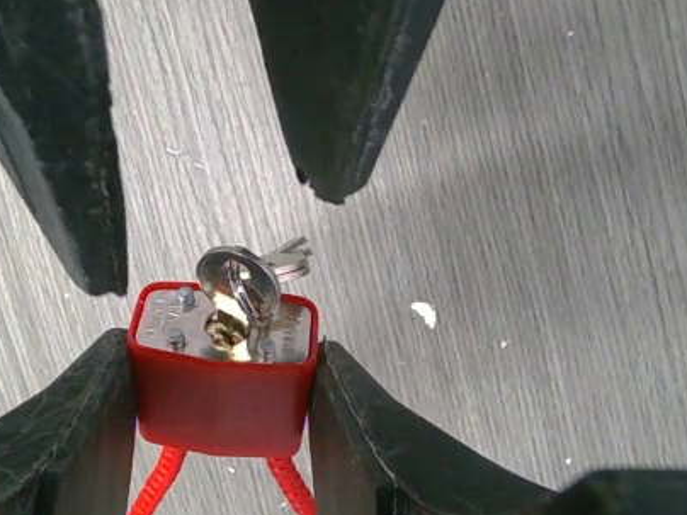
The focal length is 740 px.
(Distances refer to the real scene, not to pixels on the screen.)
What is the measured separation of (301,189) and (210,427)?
0.431 feet

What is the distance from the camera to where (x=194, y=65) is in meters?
0.254

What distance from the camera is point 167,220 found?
26.5 centimetres

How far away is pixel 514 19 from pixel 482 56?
0.046ft

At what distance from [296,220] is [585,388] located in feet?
0.361

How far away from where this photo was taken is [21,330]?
11.18 inches

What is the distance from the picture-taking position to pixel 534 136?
0.789 ft

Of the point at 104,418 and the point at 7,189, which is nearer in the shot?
the point at 104,418

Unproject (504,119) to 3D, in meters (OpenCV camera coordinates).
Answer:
(0.049, -0.043, 0.241)

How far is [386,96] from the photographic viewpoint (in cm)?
10.2

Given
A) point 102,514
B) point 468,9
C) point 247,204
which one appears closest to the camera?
point 102,514

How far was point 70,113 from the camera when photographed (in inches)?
2.77

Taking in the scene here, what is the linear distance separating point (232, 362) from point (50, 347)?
18.5 centimetres

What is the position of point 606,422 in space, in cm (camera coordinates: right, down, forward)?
(8.4, 5.4, 25.3)

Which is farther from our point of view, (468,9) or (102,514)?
(468,9)

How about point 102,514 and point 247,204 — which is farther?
point 247,204

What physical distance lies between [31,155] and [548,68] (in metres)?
0.194

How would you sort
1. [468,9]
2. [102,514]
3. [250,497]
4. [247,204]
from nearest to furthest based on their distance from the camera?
1. [102,514]
2. [468,9]
3. [247,204]
4. [250,497]

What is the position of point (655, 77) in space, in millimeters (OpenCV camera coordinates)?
(91, -53, 232)

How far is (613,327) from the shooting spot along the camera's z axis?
247 millimetres

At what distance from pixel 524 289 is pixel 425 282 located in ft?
0.103

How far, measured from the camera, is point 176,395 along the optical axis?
132 millimetres

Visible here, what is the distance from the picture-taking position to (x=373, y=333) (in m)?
0.260
